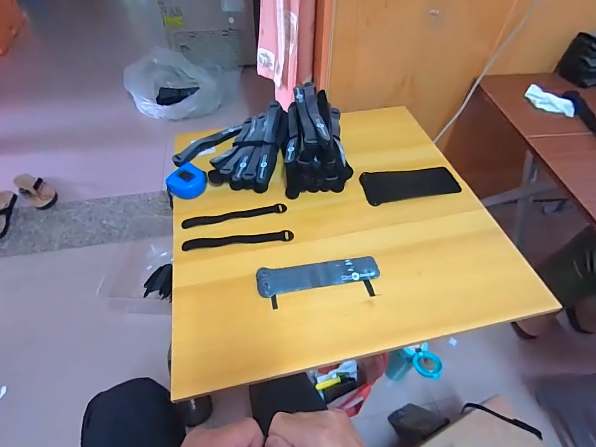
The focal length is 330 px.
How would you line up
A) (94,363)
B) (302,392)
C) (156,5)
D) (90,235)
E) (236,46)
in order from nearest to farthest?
1. (302,392)
2. (94,363)
3. (90,235)
4. (156,5)
5. (236,46)

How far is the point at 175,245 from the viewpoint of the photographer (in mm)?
586

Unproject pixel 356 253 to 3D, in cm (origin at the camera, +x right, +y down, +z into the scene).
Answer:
(10.2, 5.3, 57.9)

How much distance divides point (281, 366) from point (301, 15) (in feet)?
2.752

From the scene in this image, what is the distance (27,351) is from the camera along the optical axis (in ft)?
3.165

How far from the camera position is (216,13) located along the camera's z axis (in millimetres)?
1768

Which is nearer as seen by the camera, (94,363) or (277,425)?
(277,425)

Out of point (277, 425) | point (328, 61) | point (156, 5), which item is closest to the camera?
point (277, 425)

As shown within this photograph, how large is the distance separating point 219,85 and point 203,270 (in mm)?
1569

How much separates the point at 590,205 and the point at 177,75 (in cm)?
197.4

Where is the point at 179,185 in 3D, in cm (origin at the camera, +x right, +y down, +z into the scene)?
(-23.3, -7.4, 65.1)

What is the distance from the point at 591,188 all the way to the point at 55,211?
1.630 metres

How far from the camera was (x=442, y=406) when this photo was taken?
2.877ft

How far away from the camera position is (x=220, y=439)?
0.983 feet

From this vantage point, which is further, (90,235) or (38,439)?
(90,235)

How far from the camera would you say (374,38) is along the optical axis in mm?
802

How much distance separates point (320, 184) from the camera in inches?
25.97

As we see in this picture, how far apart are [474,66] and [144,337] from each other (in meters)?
1.236

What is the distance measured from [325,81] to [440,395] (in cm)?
91.0

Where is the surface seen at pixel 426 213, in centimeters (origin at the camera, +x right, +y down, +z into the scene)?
(24.5, -1.9, 62.8)

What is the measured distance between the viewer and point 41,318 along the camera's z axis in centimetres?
103.6

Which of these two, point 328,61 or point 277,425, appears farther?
point 328,61

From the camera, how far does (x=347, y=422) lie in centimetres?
33.0
